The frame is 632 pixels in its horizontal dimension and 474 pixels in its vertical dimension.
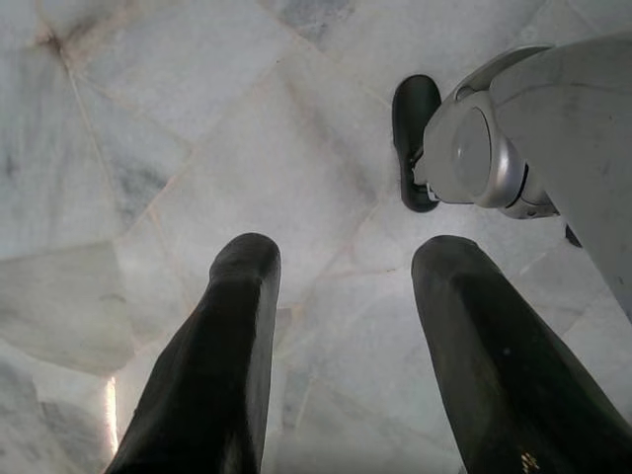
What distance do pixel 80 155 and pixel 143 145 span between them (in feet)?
0.345

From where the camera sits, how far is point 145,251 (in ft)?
2.131

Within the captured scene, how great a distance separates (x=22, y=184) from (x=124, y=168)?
177mm

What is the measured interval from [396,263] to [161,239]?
379 millimetres

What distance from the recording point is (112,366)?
71.5 cm

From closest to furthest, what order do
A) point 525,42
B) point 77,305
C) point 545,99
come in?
1. point 545,99
2. point 525,42
3. point 77,305

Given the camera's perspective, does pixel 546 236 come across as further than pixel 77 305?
No

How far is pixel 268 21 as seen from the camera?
543 mm

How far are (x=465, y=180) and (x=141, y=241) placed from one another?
1.773 ft

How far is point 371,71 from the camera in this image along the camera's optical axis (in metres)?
0.551

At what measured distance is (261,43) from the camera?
1.812 feet

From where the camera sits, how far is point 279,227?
62.1 centimetres

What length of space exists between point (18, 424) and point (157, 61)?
0.735 meters

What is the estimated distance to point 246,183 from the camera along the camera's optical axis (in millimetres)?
606

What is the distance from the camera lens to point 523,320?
0.068 meters

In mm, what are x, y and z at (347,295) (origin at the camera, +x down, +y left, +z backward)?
(85, -46, -642)

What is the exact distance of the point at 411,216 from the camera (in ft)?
1.984

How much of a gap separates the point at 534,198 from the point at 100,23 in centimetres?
61.6

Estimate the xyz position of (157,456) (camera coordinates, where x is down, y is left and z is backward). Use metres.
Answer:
(0.030, 0.022, -0.055)

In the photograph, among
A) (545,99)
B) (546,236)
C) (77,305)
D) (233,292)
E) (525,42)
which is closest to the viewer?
(233,292)

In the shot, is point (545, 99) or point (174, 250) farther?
point (174, 250)

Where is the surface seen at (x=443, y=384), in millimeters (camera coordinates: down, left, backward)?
(29, -26, -81)
